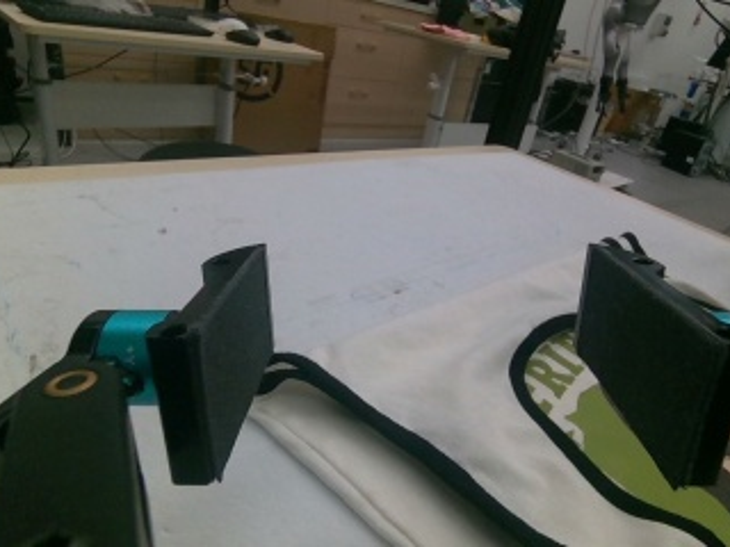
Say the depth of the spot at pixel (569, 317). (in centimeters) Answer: 29.2 centimeters
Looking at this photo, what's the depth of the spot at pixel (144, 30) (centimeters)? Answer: 127.0 centimeters
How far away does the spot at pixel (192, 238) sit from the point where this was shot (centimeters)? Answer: 31.2 centimeters
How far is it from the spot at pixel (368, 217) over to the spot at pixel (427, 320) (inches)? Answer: 5.4 inches
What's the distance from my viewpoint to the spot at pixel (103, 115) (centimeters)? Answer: 164.3 centimeters
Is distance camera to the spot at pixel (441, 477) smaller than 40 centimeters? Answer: yes
